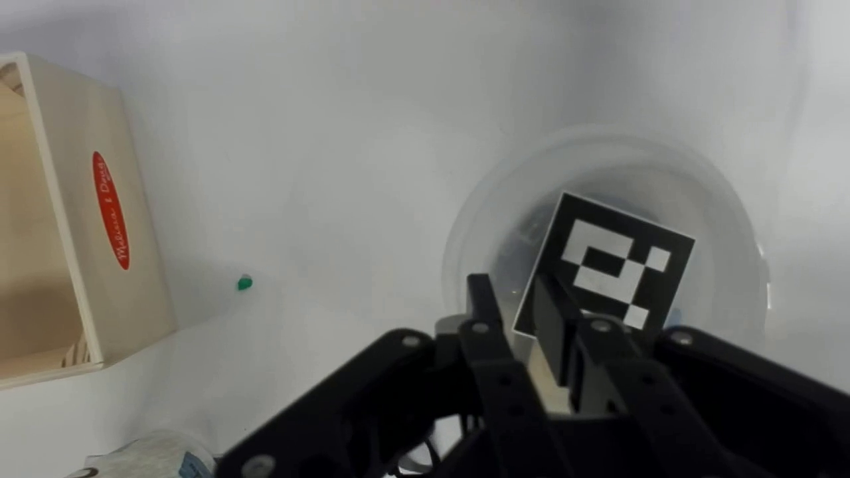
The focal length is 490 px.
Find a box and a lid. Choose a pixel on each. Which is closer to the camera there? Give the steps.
Box: at (84, 232), depth ≈ 20.9 cm
Lid: at (614, 255), depth ≈ 18.2 cm
Compare the depths: 18.2 < 20.9
Closer: lid
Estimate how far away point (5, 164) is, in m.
0.26
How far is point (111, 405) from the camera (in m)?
0.27
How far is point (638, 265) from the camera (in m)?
0.18
